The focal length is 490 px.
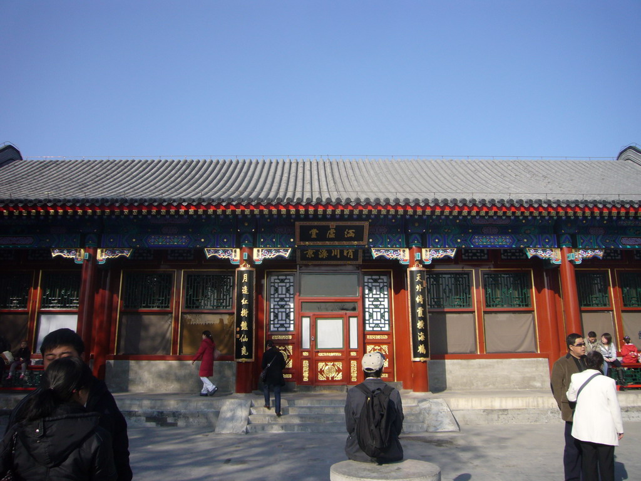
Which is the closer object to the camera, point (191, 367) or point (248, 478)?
point (248, 478)

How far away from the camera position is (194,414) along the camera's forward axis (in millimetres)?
8242

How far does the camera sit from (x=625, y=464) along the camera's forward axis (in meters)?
5.71

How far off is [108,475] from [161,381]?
816 centimetres

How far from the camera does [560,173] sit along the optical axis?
13055 millimetres

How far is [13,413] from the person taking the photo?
214cm

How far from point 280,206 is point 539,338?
608 centimetres

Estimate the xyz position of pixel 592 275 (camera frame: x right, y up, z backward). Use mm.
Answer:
(5867, -749, -10516)

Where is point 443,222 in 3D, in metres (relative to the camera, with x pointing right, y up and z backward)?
(2.43, 0.37, -9.64)

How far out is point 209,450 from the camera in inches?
259

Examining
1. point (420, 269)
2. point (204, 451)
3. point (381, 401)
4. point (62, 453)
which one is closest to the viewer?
point (62, 453)

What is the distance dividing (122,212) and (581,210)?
8258mm

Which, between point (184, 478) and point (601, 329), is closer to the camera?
point (184, 478)

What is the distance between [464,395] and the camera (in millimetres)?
8820

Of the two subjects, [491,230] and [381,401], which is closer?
[381,401]

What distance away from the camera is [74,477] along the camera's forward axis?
6.68ft

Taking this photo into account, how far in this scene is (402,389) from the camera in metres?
9.70

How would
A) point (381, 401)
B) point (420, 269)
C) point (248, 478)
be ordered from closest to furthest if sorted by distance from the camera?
point (381, 401) → point (248, 478) → point (420, 269)

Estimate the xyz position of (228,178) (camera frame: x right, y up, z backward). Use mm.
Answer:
(-2369, 1609, -12594)

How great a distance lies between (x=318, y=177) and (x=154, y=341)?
18.4 feet

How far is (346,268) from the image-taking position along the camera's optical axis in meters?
10.4

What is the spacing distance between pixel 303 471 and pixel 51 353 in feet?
12.4

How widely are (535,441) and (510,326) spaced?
3483mm
